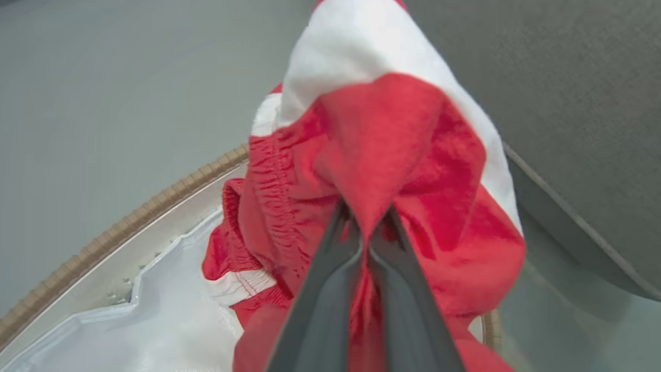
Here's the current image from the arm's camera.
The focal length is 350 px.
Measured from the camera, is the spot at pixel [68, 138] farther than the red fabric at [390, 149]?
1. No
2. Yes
2.

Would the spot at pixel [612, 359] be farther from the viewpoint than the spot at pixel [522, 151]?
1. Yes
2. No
1.

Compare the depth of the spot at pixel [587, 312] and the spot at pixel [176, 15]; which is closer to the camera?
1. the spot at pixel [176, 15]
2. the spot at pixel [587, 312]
2.

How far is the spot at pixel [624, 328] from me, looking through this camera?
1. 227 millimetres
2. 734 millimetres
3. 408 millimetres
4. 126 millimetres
3.

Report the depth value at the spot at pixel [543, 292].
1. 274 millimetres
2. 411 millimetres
2.

